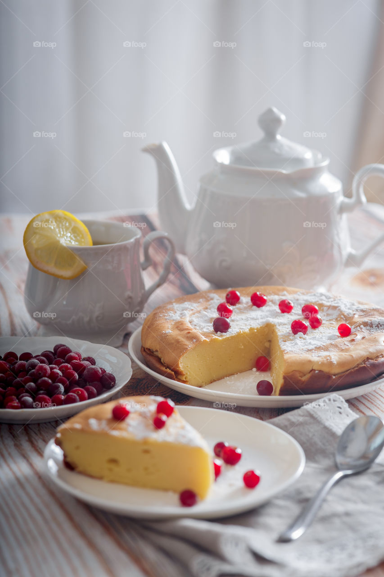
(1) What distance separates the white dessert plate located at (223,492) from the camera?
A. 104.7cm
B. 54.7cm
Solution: B
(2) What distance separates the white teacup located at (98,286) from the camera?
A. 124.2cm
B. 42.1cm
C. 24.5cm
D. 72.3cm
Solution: D
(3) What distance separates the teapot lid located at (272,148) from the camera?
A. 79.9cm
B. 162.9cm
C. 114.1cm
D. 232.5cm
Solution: A
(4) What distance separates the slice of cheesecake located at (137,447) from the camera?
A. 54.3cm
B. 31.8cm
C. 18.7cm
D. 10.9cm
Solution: A
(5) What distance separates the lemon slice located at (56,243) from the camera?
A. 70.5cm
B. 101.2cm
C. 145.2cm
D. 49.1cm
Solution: A
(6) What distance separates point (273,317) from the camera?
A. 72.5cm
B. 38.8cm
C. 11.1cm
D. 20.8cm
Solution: A
